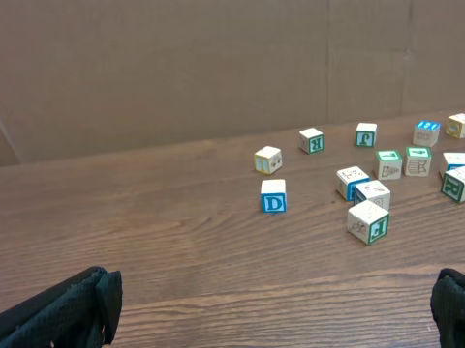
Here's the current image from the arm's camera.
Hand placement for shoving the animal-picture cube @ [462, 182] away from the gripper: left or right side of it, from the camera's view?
left

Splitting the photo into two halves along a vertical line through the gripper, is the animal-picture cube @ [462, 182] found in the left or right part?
right

